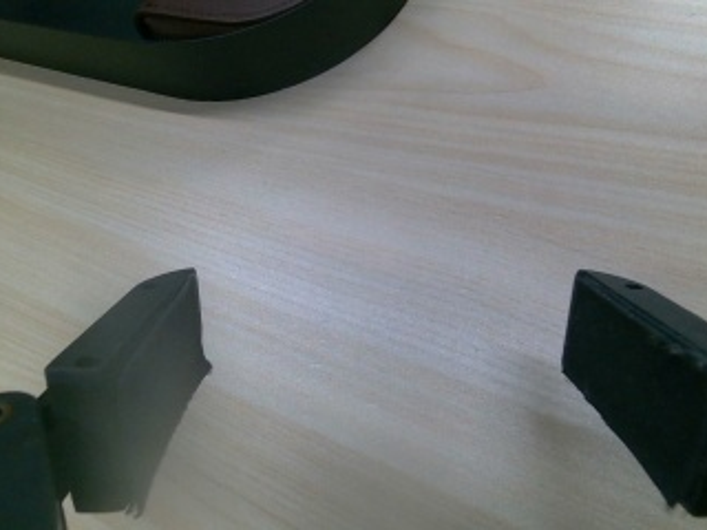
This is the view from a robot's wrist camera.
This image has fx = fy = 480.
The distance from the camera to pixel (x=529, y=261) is 13.7cm.
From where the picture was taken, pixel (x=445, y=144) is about 15.8cm away.
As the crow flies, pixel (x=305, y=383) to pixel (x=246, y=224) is 5.8cm.
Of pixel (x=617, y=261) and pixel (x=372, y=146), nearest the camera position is pixel (x=617, y=261).
